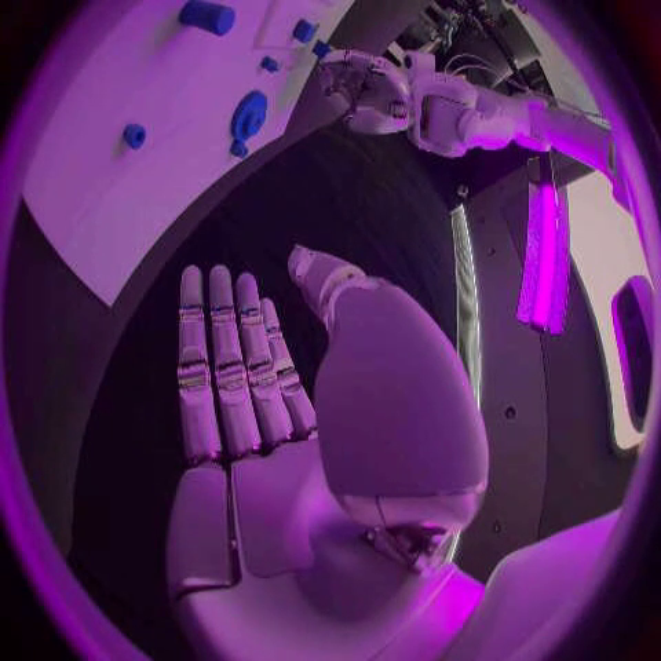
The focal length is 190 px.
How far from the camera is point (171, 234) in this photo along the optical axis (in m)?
0.20

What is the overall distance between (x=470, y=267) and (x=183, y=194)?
2572mm

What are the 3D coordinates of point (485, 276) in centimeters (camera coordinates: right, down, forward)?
(178.0, -48.7, 157.8)

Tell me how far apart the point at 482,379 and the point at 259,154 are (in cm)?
193.4

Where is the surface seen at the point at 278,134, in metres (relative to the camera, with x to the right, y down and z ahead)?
(-0.093, -0.313, 0.283)

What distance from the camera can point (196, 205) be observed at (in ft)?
0.74

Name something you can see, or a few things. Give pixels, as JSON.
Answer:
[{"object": "palm", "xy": [274, 400]}]

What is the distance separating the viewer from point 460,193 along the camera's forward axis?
6.863 ft

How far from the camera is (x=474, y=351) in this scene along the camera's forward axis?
1.46m

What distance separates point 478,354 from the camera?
1407 mm

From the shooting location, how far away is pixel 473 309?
5.343 feet

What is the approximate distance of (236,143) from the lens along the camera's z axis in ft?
0.61

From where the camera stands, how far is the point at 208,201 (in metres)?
0.25
